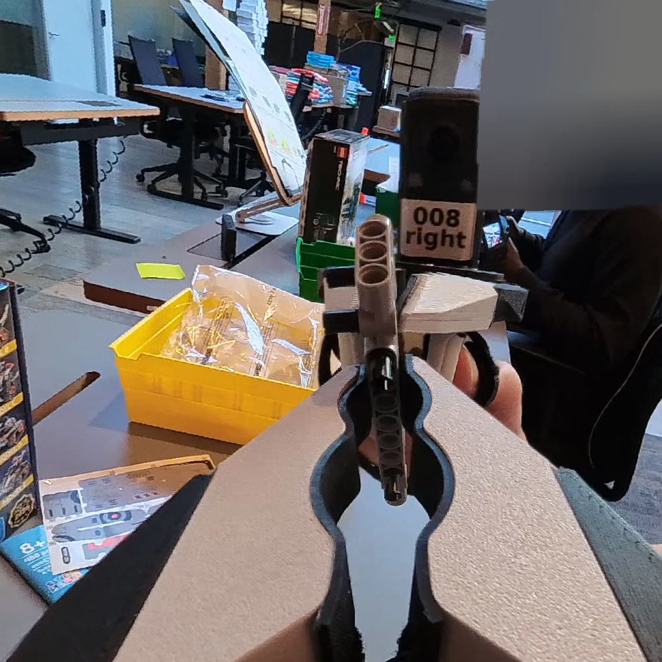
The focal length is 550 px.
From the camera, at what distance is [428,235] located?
297 millimetres

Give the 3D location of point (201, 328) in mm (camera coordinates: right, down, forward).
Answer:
(-155, 5, 720)

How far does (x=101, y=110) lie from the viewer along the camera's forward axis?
9.449 ft

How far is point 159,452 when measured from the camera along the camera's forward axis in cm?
63.0

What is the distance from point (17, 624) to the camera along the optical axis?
41.7 cm

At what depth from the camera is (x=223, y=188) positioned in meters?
5.124

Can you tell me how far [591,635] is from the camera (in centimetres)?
6.0

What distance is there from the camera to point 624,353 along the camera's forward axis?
3.528 feet

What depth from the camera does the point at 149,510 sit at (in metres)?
0.539

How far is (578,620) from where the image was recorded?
0.202ft
